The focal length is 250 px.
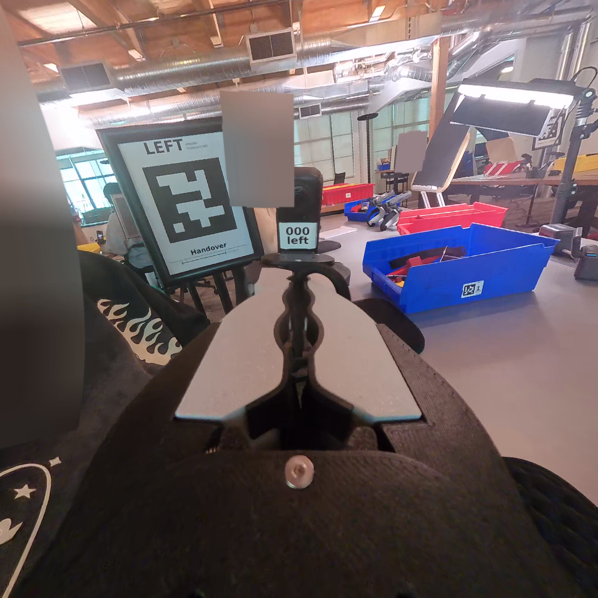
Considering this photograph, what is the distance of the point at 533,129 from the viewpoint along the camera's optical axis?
672 mm

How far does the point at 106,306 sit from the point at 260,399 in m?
0.354

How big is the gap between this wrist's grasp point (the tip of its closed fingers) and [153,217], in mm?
518

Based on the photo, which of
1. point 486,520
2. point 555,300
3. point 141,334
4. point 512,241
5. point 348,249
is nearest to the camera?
point 486,520

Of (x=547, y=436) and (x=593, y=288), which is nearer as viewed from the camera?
(x=547, y=436)

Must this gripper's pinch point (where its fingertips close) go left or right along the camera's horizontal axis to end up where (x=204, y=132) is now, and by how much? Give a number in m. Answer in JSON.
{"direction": "left", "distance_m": 0.194}

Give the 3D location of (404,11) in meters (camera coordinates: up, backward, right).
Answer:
(4.405, -3.842, 1.615)

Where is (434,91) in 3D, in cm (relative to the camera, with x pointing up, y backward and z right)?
(366.0, -442.3, 238.0)

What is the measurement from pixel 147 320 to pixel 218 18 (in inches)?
218.60

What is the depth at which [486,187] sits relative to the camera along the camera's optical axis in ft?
8.347

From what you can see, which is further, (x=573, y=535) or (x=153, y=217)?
(x=153, y=217)

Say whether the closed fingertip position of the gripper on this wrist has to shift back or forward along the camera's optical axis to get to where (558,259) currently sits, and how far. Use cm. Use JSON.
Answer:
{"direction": "forward", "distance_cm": 46.4}

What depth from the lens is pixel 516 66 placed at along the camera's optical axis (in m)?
4.342

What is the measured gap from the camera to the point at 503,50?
14.462 feet

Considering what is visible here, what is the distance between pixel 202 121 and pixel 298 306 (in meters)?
0.546

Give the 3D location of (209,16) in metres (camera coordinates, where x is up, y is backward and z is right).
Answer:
(3.888, -3.458, -1.239)

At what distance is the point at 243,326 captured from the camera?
0.307ft

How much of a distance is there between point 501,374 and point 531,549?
1.223 ft

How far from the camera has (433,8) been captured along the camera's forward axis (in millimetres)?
3856

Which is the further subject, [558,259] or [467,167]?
[467,167]

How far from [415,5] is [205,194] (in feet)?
18.561

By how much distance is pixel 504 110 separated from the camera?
2.296 feet

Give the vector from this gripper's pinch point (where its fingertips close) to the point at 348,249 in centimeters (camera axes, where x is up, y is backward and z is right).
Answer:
(19.0, -85.6, 20.0)

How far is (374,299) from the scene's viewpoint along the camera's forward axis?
1.735ft

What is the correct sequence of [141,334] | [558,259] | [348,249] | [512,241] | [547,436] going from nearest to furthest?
1. [547,436]
2. [141,334]
3. [512,241]
4. [558,259]
5. [348,249]

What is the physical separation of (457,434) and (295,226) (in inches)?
9.05

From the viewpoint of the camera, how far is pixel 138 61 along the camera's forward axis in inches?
157.48
